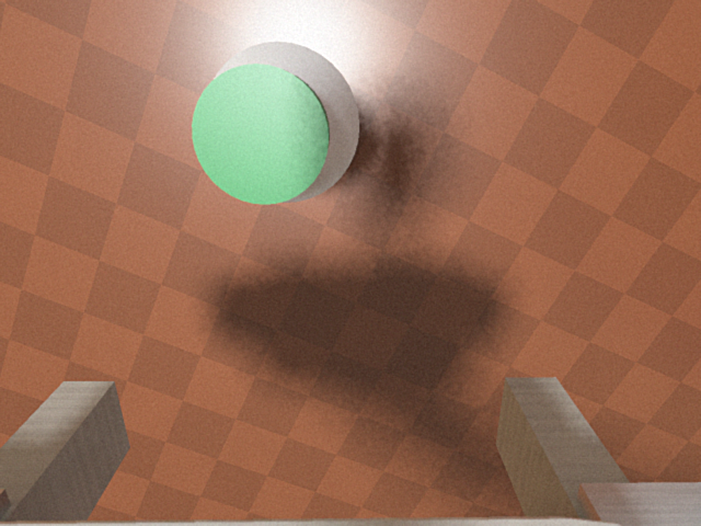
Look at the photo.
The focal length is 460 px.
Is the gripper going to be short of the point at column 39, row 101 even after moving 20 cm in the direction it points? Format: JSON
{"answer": false}

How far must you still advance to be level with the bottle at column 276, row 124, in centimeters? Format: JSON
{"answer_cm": 0.8}

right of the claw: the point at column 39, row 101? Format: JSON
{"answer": false}

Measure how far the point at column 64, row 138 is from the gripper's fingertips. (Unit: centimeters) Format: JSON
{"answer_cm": 19.6}

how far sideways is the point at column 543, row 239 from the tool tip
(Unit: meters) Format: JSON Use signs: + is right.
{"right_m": 0.116}

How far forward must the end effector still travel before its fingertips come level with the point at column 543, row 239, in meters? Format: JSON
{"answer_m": 0.139}

